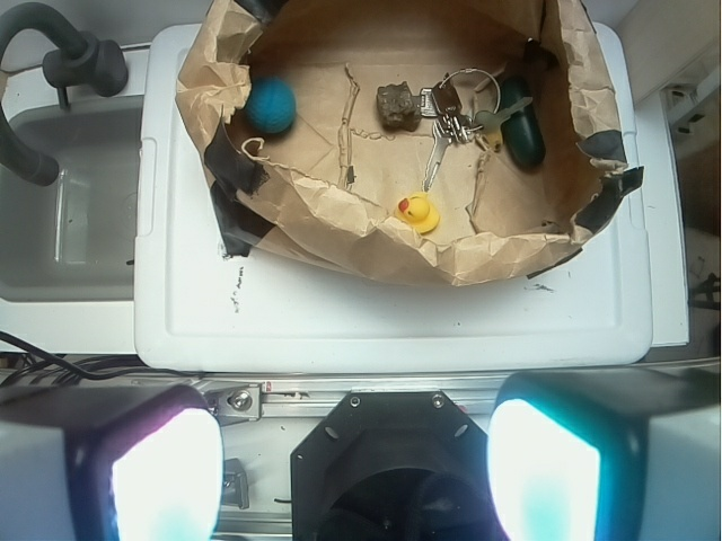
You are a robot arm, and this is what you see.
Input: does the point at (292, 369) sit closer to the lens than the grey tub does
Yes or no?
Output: Yes
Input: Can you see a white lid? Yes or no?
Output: Yes
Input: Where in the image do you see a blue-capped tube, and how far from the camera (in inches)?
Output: I'd need a view that shows the blue-capped tube, and this one doesn't.
